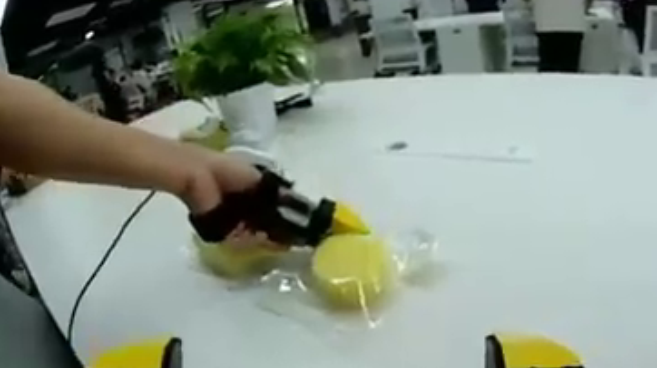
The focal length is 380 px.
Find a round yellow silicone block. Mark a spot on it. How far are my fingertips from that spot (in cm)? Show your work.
Where the fingertips would meet: pixel (363, 330), depth ≈ 12.8 cm
Round yellow silicone block: pixel (354, 274), depth ≈ 33.7 cm
Forward = object depth − fingertip depth = 33.7 − 12.8 = 20.9 cm
Right of the fingertips ≈ 0.9 cm
Down from the fingertips ≈ 3.5 cm
Total distance = √(forward² + right² + down²) = √(20.9² + 0.9² + 3.5²) = 21.2 cm
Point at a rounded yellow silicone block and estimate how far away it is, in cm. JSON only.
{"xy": [233, 261], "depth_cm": 43.2}
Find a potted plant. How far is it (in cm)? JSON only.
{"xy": [249, 53], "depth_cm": 87.8}
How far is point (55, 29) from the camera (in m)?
4.238
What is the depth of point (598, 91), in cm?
73.5
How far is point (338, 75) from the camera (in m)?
5.310
